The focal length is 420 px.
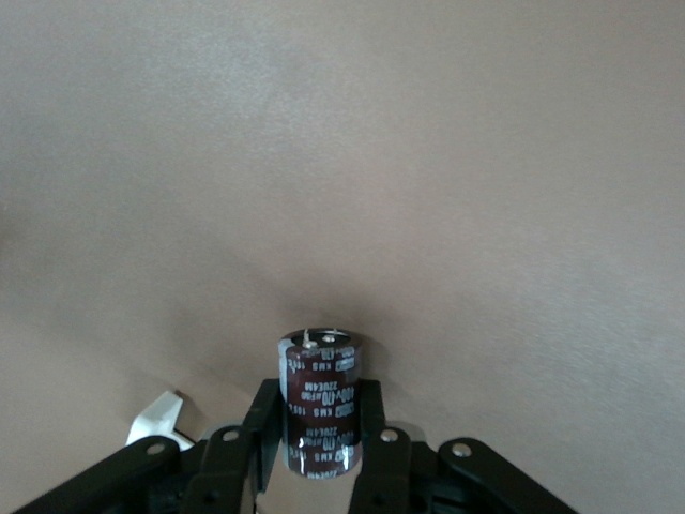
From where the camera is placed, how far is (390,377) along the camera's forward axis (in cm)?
16.8

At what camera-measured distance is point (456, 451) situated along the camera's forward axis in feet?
0.356

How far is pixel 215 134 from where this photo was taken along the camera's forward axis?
0.163 m

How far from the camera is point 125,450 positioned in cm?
10.9

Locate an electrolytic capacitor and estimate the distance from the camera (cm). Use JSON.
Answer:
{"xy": [318, 402], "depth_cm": 13.9}

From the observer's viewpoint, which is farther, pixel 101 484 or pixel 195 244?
pixel 195 244

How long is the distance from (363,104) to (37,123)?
0.134 metres

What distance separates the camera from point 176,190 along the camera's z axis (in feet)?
0.548

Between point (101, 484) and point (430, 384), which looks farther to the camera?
point (430, 384)

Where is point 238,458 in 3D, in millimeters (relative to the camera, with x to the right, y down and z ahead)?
(-28, 50, 105)

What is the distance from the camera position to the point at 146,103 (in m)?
0.164

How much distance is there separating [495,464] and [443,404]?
0.064 m

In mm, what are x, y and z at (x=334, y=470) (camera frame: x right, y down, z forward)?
(-4, 72, 142)

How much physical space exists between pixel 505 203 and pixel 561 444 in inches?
3.90

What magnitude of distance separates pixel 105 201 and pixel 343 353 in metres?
0.117

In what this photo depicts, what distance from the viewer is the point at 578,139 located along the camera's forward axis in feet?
0.492

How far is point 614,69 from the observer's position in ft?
0.478
